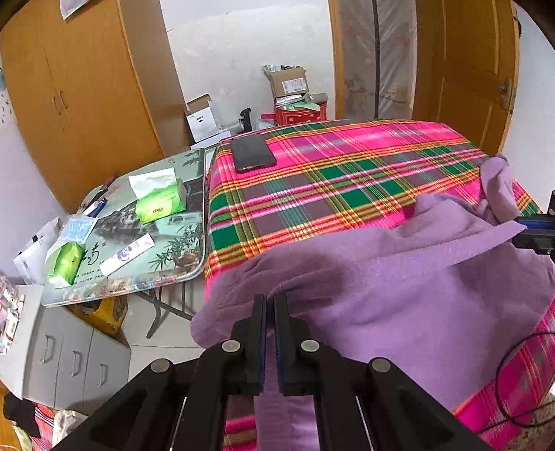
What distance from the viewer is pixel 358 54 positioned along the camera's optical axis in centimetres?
127.7

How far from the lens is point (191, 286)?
1.052 meters

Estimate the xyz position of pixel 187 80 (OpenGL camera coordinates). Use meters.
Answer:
(-0.539, 0.901, -1.115)

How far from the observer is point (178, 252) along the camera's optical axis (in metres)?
0.460

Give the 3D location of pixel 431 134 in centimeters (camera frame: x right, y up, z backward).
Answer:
(44.7, 27.2, -51.4)

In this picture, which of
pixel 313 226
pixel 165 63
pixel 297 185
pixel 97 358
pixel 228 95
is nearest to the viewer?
pixel 313 226

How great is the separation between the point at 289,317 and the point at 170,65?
4.671ft

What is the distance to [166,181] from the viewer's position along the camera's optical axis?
0.514 metres

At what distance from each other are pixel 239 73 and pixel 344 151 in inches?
43.30

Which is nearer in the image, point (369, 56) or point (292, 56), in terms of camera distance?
point (292, 56)

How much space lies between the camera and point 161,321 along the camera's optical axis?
92.2 cm

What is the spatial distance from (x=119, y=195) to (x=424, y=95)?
2.103 metres

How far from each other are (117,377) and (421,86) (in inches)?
105.91

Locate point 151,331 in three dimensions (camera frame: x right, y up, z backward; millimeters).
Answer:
(-588, -488, -865)

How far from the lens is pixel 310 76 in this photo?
3.906ft

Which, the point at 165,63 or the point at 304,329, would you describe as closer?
the point at 304,329

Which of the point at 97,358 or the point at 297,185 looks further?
the point at 97,358

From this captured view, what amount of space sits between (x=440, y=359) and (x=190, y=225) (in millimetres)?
530

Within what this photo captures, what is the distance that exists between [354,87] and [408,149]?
4.619 feet

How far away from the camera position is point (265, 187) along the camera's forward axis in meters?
0.367

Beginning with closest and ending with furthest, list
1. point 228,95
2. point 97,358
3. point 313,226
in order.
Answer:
point 313,226 < point 97,358 < point 228,95

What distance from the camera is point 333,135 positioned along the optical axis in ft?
1.640

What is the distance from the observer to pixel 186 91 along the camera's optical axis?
1.167 meters
